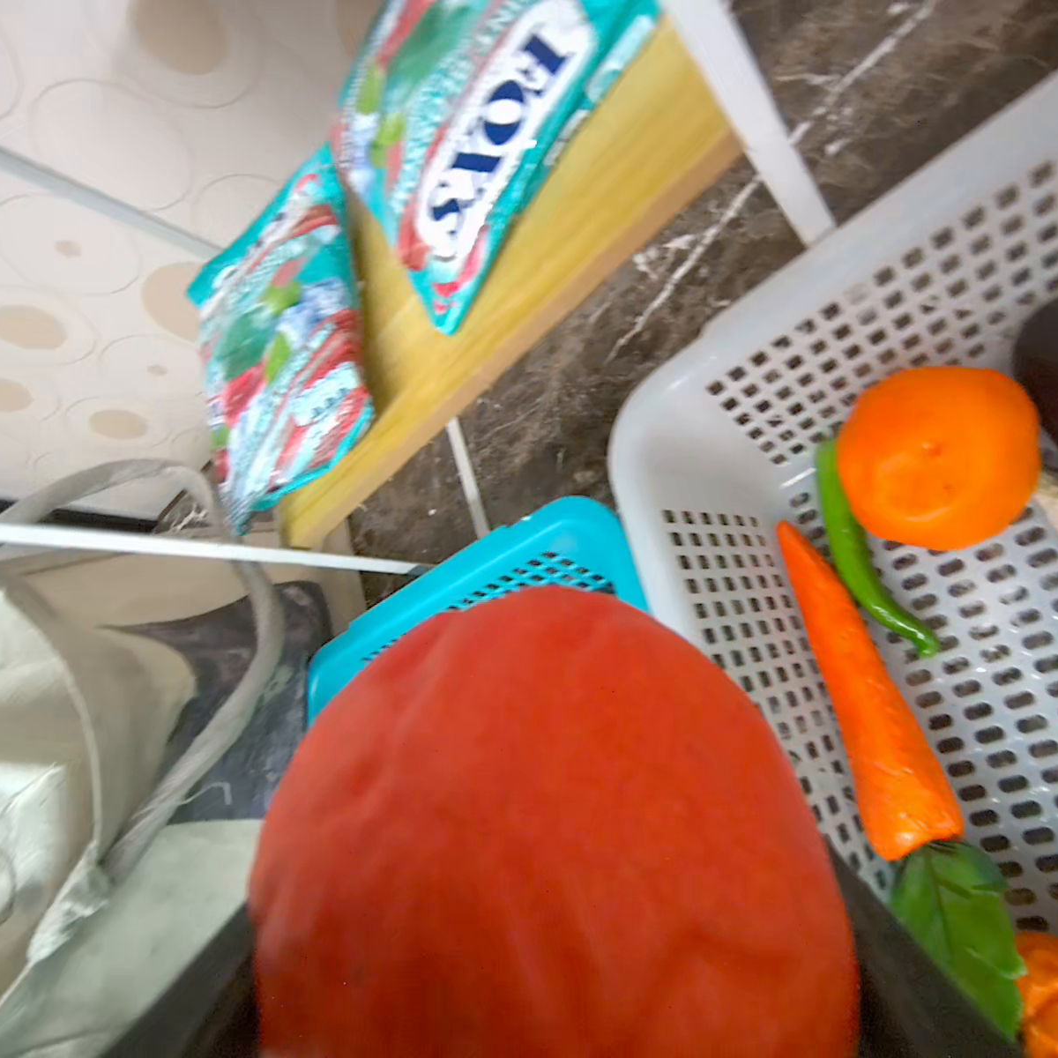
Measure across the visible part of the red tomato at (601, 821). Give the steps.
Physical size ≈ 6.3 cm
Endpoints: (265, 821), (814, 821)
Apparent size = 814 − 265 = 549 px
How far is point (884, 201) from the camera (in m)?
0.211
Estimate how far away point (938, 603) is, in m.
0.272
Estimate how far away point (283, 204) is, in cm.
31.8
